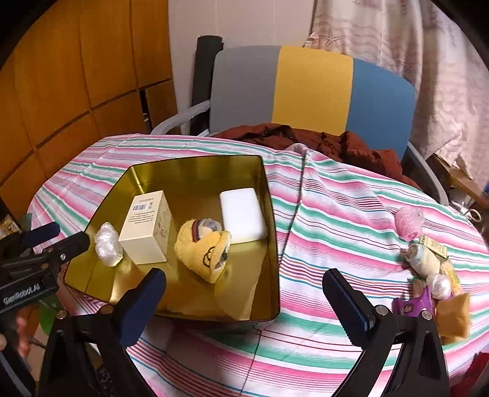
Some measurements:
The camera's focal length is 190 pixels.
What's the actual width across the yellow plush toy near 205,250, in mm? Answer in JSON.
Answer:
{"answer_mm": 63}
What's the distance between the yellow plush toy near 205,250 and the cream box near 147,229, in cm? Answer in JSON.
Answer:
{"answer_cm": 7.3}
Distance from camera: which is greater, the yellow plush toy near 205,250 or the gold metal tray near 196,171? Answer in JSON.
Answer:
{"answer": "gold metal tray"}
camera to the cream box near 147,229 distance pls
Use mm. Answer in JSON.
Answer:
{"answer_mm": 191}
